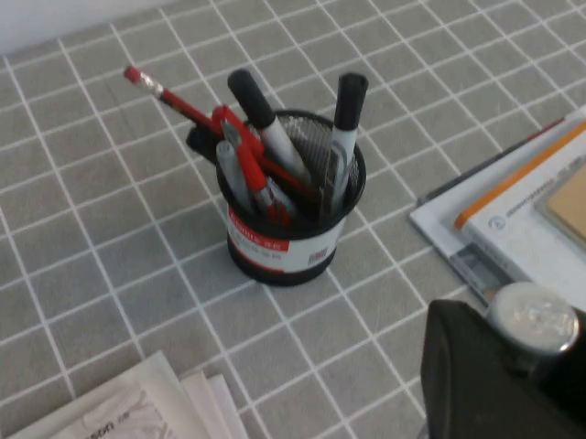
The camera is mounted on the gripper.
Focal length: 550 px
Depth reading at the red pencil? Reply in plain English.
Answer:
Looks like 28.2 cm.
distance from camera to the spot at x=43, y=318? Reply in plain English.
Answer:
About 37.6 cm.
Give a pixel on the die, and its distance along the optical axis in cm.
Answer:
This image doesn't seem to have a die in it.
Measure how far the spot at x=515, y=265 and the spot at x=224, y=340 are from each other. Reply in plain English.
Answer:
Around 21.4 cm.
